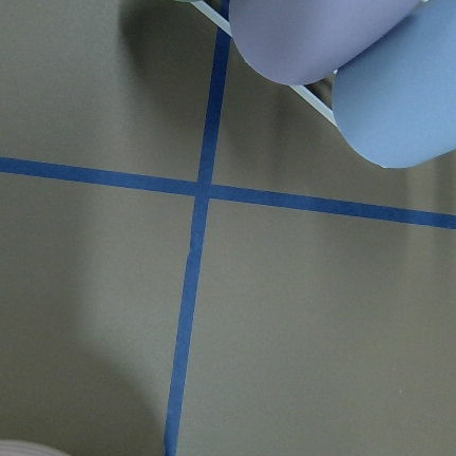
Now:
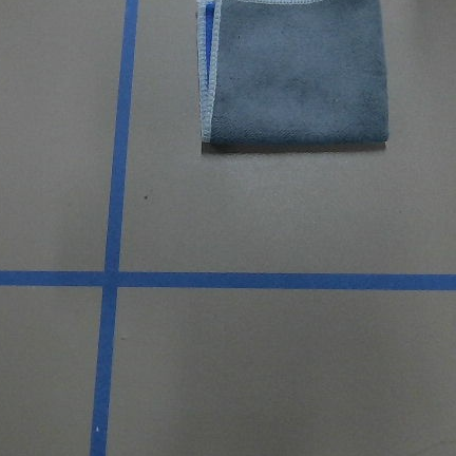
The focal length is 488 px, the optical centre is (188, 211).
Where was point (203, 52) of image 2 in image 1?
out of view
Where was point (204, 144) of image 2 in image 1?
out of view
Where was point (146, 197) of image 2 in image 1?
out of view
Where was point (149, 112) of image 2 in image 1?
out of view
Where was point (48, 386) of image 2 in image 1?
out of view
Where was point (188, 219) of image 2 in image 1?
out of view
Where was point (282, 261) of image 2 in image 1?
out of view
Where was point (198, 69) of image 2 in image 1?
out of view
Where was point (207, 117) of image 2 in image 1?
out of view
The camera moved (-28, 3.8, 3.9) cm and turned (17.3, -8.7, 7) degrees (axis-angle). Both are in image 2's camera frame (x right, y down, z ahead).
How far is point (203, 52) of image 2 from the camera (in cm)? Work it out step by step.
Same point in image 1: out of view, so can't triangulate
Depth by eye ≈ 35.8 cm
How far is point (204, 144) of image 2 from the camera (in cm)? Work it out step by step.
Same point in image 1: out of view, so can't triangulate
Depth by eye ≈ 34.3 cm
